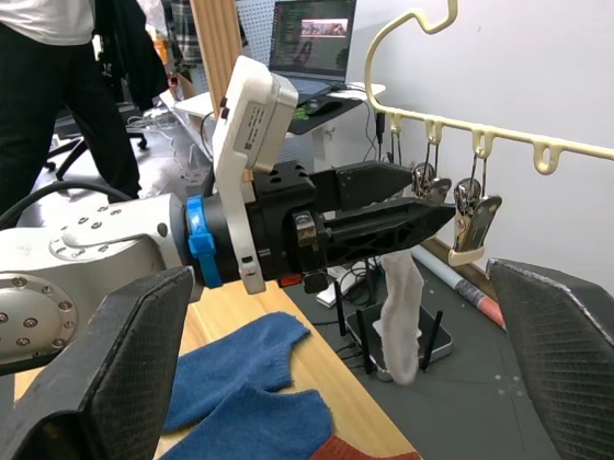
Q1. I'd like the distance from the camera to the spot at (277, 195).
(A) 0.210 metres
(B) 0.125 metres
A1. (A)

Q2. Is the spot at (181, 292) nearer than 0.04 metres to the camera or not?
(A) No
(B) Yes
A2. (A)

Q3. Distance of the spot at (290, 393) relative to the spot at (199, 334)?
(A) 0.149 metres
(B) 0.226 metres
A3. (A)

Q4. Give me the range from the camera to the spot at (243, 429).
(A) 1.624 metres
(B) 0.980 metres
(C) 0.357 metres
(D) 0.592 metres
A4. (C)

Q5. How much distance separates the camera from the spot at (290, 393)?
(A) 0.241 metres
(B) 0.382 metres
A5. (B)

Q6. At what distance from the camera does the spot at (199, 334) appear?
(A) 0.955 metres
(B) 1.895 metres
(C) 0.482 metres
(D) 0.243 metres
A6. (C)

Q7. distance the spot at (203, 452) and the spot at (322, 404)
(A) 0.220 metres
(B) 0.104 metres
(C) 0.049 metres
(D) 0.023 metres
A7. (B)

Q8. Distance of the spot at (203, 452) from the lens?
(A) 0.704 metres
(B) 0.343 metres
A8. (B)

